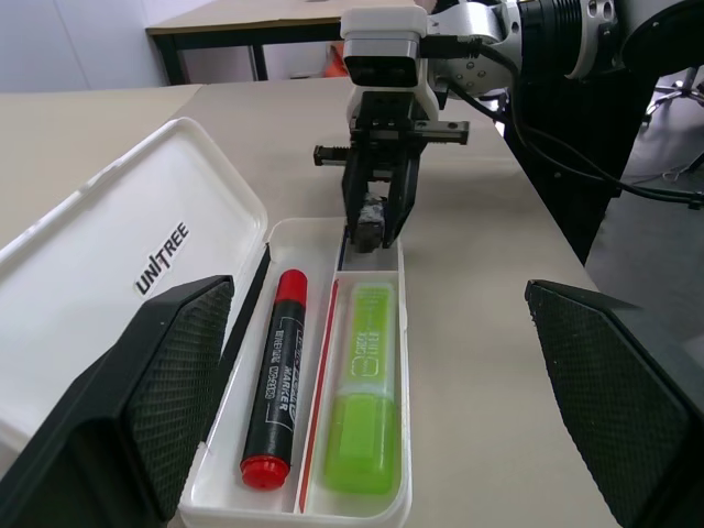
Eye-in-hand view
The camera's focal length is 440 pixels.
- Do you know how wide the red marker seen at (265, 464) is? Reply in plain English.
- The red marker seen at (265, 464) measures 0.017 m across.
